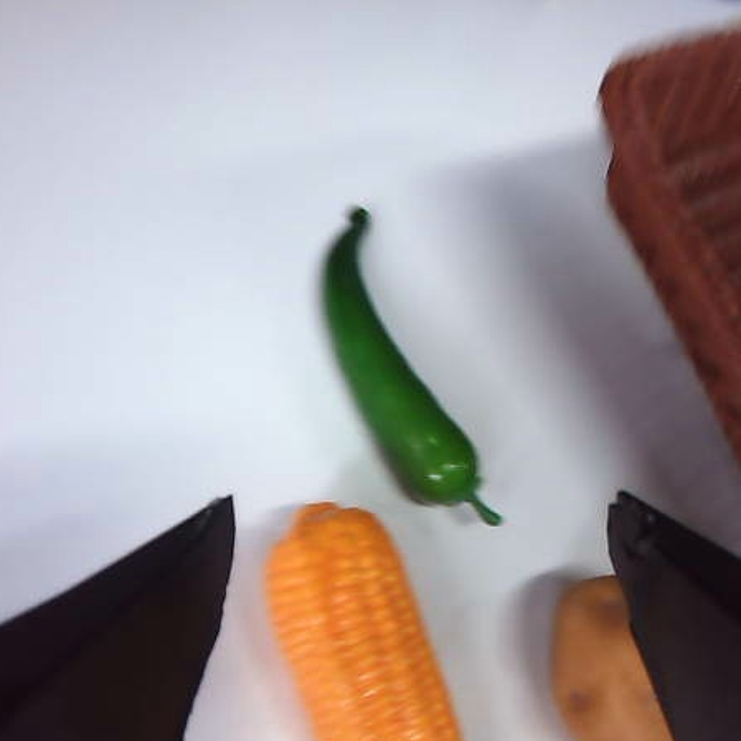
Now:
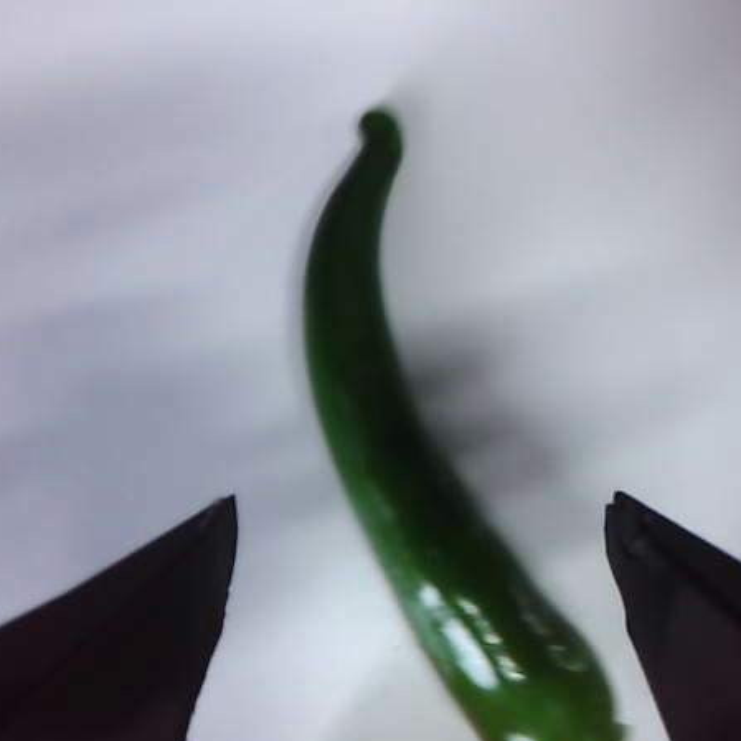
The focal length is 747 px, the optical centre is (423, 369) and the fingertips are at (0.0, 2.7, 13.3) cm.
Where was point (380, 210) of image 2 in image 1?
[357, 249]
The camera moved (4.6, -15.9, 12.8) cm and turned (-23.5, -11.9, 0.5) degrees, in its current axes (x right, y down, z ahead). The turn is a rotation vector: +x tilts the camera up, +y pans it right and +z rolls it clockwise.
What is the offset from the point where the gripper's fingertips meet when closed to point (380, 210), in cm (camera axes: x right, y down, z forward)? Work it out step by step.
In image 1: (357, 249)
Lens distortion: small
Without the rotation = (357, 249) rotated by (23.5, 11.9, -0.5) degrees = (514, -111)
Shift in y = -111 − 210 = -321 px
Pixels from centre = -111 − 369 = -480 px
Depth = (focal length × move down − pixels from centre × move ahead) / shift = (747 × (-15.9) − (-480) × 12.8) / (-321) = (-11877.3 − (-6144)) / (-321) = -5733.3 / (-321) = 17.9 cm
Right of the camera = (x − centre x) × depth / focal length = (380 − 423) × 17.9 / 747 = -1.0 cm
Down from the camera = (y − centre y) × depth / focal length = (210 − 369) × 17.9 / 747 = -3.8 cm
Offset = (right, down, depth) − fingertips = (-1.0, -3.8, 17.9) − (0.0, 2.7, 13.3) = (-1.0, -6.5, 4.6) cm
Between the fingers? no
